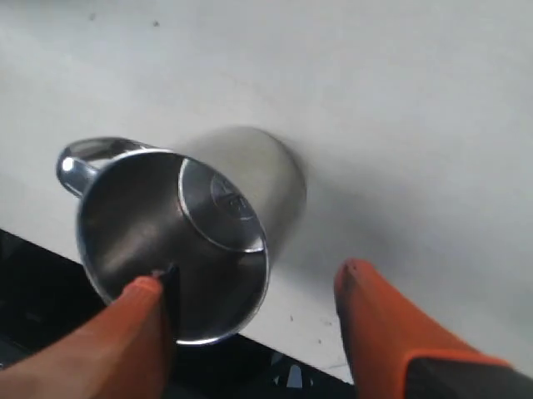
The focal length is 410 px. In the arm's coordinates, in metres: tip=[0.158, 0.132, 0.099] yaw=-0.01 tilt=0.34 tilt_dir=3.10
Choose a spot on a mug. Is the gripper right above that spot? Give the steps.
Mug: at (210, 212)
Going straight down, the gripper lands at: (329, 178)
Gap right in the picture ~ -0.068 m
Gap up in the picture ~ -0.029 m
Picture right, in the arm's axes = (cos(yaw), sin(yaw)) = (cos(-0.01), sin(-0.01)) = (1.000, -0.010)
Picture up, in the arm's axes = (-sin(yaw), cos(yaw)) = (0.010, 1.000)
Move = gap right * picture right + gap up * picture up = -0.068 * (1.000, -0.010) + (-0.029) * (0.010, 1.000) = (-0.068, -0.028) m
Target = tip + move = (0.158, 0.132) + (-0.068, -0.028) = (0.090, 0.104) m
Length of the move = sqrt((-0.068)**2 + (-0.028)**2) = 0.074 m
Lined up (within 0.02 m)? 0.074 >= 0.02, so no
